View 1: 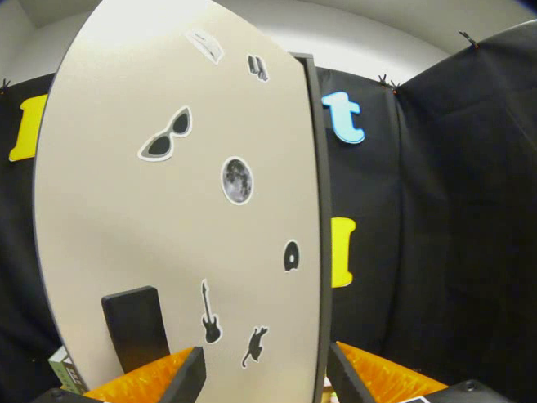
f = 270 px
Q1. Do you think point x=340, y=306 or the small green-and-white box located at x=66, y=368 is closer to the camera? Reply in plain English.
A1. Between the small green-and-white box located at x=66, y=368 and point x=340, y=306, the nearer to the camera turns out to be the small green-and-white box located at x=66, y=368.

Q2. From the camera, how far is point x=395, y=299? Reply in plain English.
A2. Point x=395, y=299 appears at a camera distance of 113.7 cm.

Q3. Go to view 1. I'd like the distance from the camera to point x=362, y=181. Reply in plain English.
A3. Point x=362, y=181 sits 118.0 cm from the camera.

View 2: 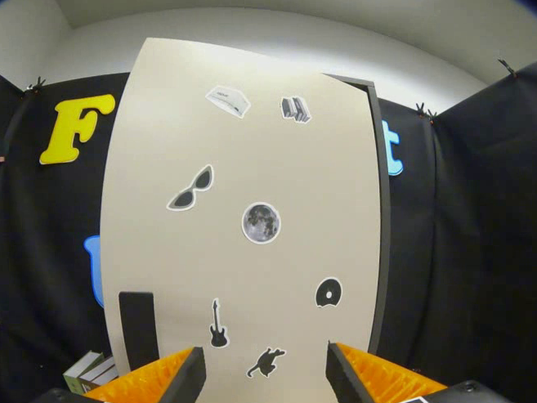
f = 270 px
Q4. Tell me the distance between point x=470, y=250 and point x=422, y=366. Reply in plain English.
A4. A straight line from point x=470, y=250 to point x=422, y=366 would be 68.4 cm long.

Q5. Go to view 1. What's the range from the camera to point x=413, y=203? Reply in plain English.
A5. The range from the camera to point x=413, y=203 is 114.5 cm.

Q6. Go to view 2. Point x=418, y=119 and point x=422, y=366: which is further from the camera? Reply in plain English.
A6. Looking at point x=418, y=119 and point x=422, y=366, the one further back is point x=418, y=119.

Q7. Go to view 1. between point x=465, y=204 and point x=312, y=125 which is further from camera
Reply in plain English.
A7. As for point x=465, y=204 and point x=312, y=125, the farther away is point x=465, y=204.

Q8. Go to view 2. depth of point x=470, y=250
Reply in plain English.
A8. The depth of point x=470, y=250 is 89.2 cm.

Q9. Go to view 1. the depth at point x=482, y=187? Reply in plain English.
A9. Point x=482, y=187 sits 75.3 cm from the camera.

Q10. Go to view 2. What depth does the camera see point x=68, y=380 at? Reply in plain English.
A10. Measured from the camera, point x=68, y=380 is 31.7 cm away.

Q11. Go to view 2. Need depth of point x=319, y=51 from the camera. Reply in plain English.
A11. Looking through the camera, point x=319, y=51 is about 127.7 cm away.

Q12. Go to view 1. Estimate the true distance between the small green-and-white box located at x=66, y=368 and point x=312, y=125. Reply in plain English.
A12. Point x=312, y=125 lies at a distance from the small green-and-white box located at x=66, y=368 of about 74.0 cm.

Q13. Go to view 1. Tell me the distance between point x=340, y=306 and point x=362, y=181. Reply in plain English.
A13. The real-world distance between point x=340, y=306 and point x=362, y=181 is approximately 66.2 cm.

